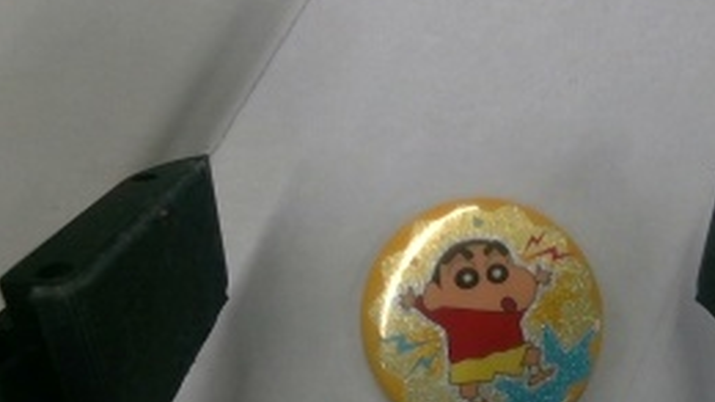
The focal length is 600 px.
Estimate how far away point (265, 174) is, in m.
0.118
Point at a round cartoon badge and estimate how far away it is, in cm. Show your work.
Pixel: (482, 301)
Edge pixels: (364, 320), (600, 320)
Apparent span = 600 - 364 = 236 px
Real span ≈ 4.3 cm
Depth = focal length · real span / apparent span = 600 · 4.3 / 236 = 10.9 cm
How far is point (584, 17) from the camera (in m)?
0.126
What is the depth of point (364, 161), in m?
0.119
